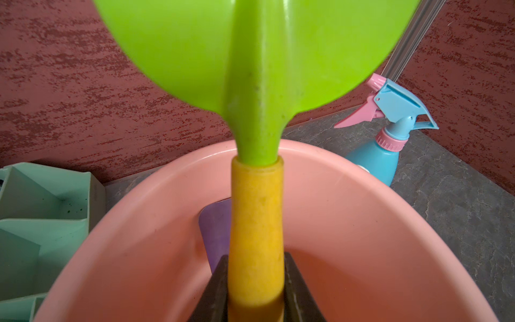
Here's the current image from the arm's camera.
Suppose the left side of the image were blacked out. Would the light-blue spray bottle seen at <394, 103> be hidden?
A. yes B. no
B
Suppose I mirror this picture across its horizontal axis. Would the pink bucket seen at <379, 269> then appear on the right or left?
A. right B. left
A
